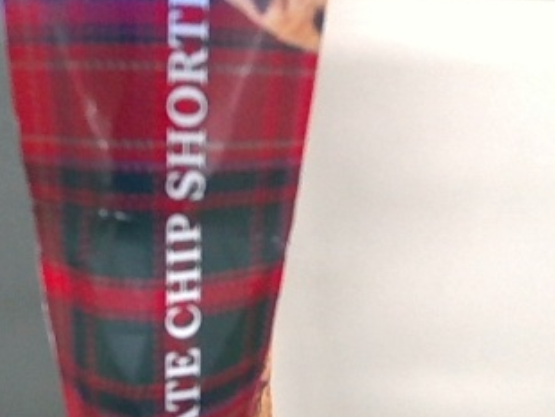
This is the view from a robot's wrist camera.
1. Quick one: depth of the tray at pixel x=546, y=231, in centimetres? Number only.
32
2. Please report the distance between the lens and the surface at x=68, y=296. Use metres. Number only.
0.08
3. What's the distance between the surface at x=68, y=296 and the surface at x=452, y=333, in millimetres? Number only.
294
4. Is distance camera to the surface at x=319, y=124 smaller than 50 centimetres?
Yes
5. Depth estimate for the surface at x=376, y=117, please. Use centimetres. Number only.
29
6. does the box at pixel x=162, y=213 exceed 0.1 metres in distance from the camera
No
